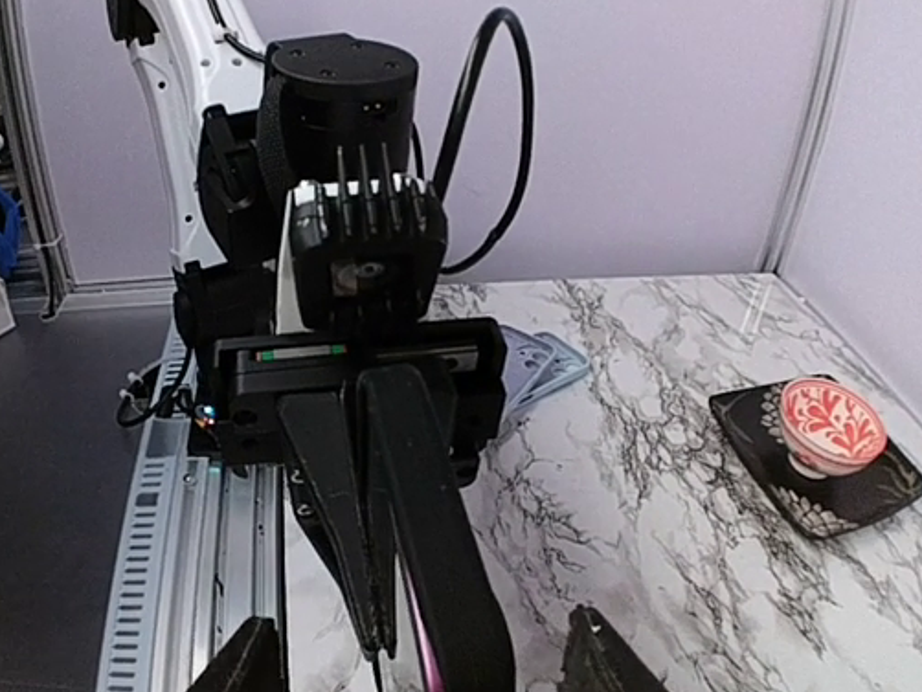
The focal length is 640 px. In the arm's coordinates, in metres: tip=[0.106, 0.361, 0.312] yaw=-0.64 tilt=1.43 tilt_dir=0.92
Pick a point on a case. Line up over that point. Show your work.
Case: at (439, 533)
Going straight down, the gripper lands at: (423, 646)
Gap right in the picture ≈ 0.002 m
Gap up in the picture ≈ 0.014 m
Picture right, in the arm's axes = (cos(yaw), sin(yaw)) = (cos(-0.64), sin(-0.64)) = (0.802, -0.597)
Picture up, in the arm's axes = (-sin(yaw), cos(yaw)) = (0.597, 0.802)
Move = gap right · picture right + gap up · picture up = 0.002 · (0.802, -0.597) + 0.014 · (0.597, 0.802) = (0.010, 0.010) m
New position = tip + move = (0.106, 0.361) + (0.010, 0.010) = (0.116, 0.371) m
Length of the move = √(0.010² + 0.010²) = 0.014 m
Lined up before the move (within 0.02 m)? 0.014 < 0.02, so yes
